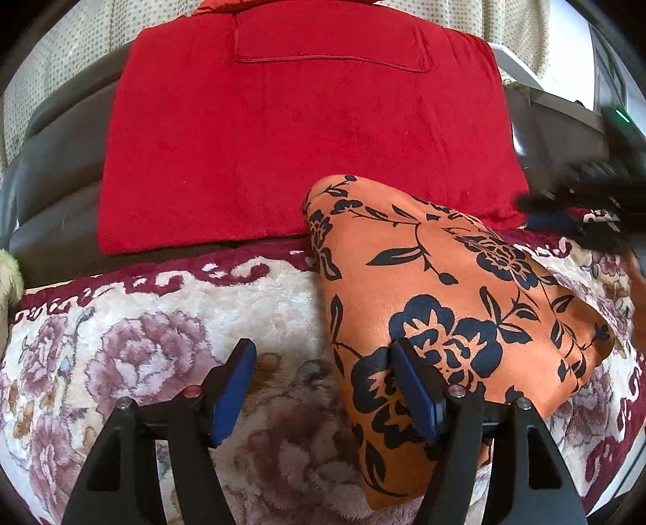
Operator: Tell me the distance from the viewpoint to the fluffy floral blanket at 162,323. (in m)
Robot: I'd say 0.190 meters.
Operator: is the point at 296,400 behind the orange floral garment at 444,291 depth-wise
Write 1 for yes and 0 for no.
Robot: 1
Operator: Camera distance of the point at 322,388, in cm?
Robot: Its depth is about 15.7 centimeters.
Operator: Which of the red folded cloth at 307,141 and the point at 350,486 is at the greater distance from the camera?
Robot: The red folded cloth at 307,141 is more distant.
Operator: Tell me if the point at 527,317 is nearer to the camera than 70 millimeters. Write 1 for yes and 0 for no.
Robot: 0
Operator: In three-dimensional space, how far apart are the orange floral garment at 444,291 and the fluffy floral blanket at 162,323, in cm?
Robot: ~22.8 centimeters
